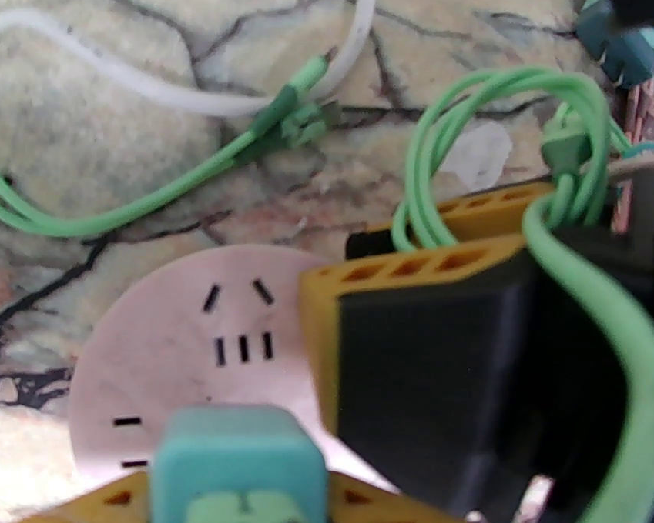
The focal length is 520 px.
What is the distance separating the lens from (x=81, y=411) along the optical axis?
0.401 ft

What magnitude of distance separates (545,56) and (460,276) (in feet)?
0.528

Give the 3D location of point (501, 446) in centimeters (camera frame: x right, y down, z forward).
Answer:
(3.4, 3.4, 8.7)

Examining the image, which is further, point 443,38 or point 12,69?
point 443,38

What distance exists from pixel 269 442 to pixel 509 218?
0.267ft

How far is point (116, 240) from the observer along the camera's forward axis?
0.150 meters

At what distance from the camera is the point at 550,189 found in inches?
4.69

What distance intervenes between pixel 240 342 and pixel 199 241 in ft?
0.134

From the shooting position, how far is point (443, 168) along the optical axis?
0.180 m

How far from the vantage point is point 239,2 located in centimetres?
16.0

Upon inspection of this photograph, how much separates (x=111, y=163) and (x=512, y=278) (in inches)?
4.94

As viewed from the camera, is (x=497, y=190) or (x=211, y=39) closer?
(x=497, y=190)

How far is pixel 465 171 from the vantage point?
0.183 metres

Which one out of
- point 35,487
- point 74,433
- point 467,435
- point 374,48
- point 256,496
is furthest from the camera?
point 374,48

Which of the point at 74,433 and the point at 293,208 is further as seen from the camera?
the point at 293,208

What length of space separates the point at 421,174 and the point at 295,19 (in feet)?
0.251

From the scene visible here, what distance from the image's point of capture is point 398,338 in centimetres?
8.9

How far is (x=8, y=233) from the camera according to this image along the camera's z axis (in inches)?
5.54

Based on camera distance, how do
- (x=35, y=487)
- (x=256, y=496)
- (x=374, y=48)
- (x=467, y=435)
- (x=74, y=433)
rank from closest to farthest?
(x=256, y=496), (x=467, y=435), (x=74, y=433), (x=35, y=487), (x=374, y=48)

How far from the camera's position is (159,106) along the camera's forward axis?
0.504 feet

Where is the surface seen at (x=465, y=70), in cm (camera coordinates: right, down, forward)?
(5.6, -7.2, 18.4)

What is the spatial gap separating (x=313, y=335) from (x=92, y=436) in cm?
6.8

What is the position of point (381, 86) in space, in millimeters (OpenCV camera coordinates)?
(21, -61, 174)
